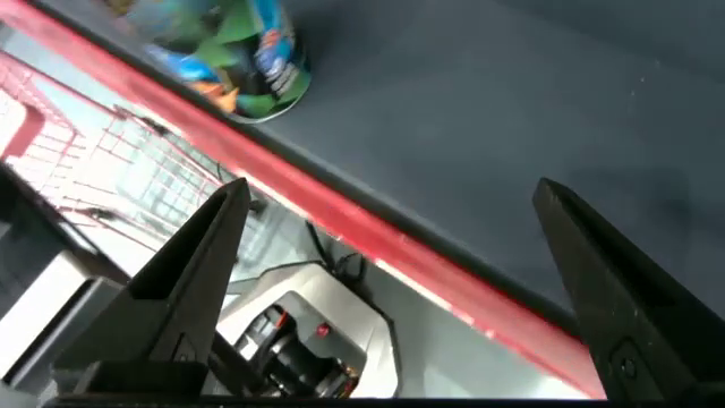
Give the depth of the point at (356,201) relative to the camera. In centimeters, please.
20.5 cm

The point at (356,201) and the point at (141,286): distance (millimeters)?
132 mm

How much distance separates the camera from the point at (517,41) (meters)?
0.204 m

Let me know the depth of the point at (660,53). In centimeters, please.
18.7 cm

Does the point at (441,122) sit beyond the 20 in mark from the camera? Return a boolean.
false

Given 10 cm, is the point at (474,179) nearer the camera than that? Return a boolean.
false

